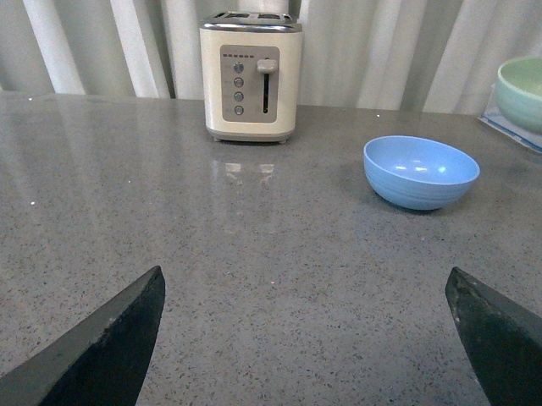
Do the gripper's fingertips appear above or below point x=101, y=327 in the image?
The gripper's fingertips appear above point x=101, y=327 in the image.
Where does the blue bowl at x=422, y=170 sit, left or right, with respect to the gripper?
From what I can see, right.
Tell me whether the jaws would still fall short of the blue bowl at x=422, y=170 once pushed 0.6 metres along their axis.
No.
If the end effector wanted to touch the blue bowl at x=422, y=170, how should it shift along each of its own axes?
It's 0.196 metres to the right, 0.114 metres down and 0.341 metres forward in the gripper's frame.
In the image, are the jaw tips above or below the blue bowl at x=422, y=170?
The jaw tips appear below the blue bowl at x=422, y=170 in the image.
